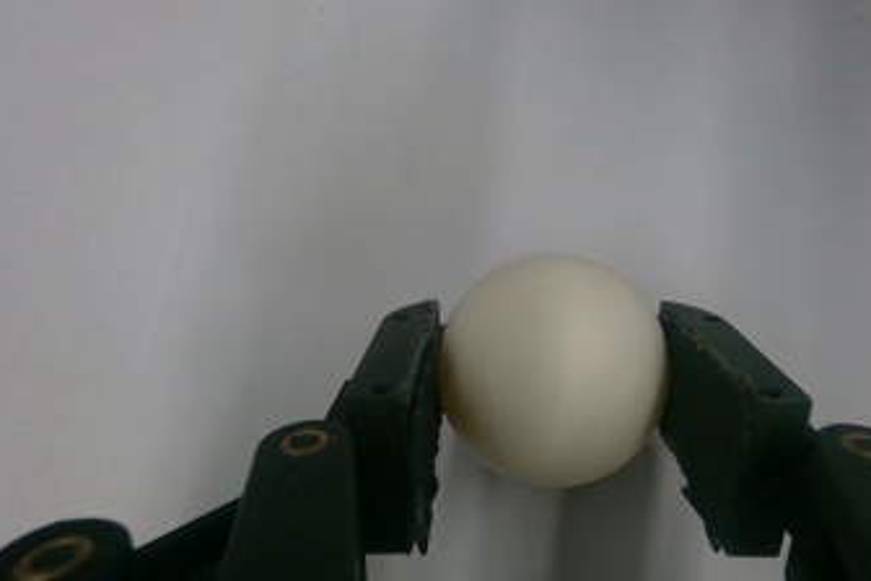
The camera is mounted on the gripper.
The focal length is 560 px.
I'm about to grab the white ball. How wide is it? ~3.4 cm.
i need the depth for the white ball ~7.6 cm.
